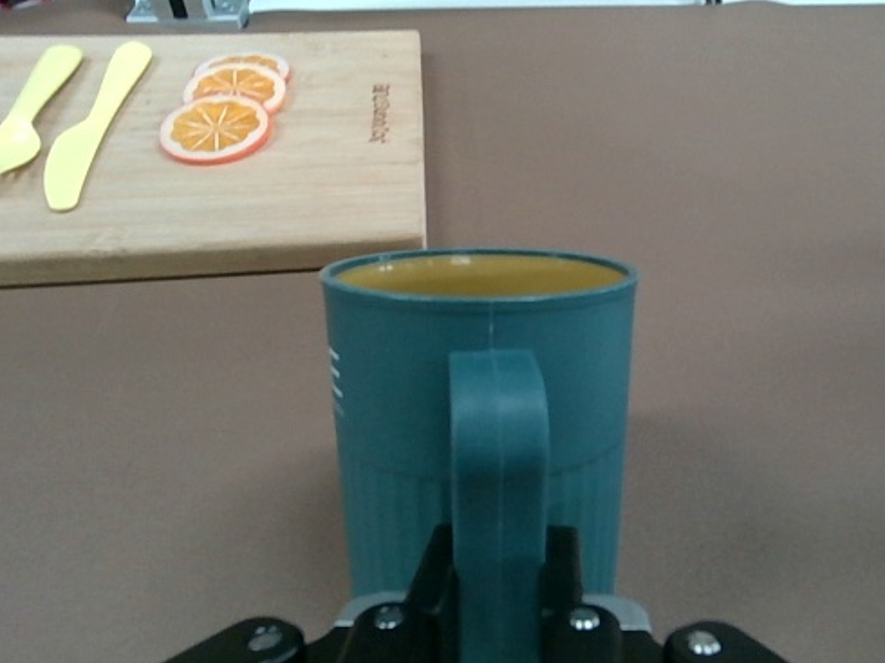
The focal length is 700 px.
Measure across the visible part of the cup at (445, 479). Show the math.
Physical size: about 6.9 cm
Endpoints: (342, 479), (622, 479)
Size in the image = 622 - 342 = 280 px
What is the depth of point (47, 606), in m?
0.212
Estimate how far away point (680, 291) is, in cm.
32.8
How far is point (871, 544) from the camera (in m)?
0.239
